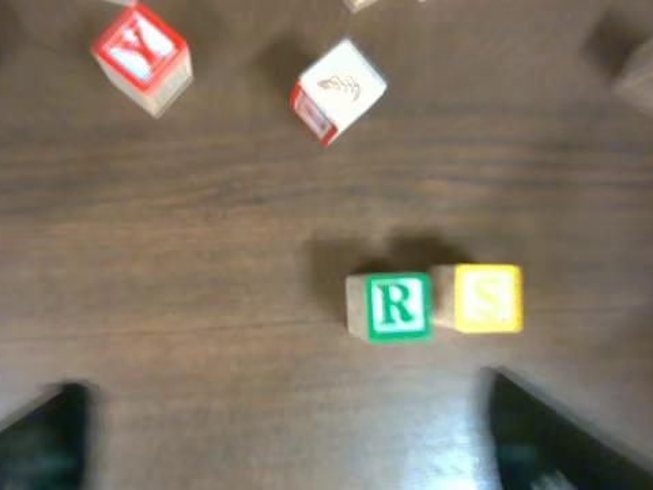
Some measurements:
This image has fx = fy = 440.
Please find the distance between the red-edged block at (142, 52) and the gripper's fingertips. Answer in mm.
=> About 163 millimeters.
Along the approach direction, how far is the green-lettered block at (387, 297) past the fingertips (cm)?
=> About 10 centimeters.
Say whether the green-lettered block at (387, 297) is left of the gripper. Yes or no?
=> No.
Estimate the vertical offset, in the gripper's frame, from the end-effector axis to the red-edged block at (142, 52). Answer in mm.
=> Up 63 millimeters.
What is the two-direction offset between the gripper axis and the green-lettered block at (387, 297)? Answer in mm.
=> Right 51 millimeters; down 36 millimeters.
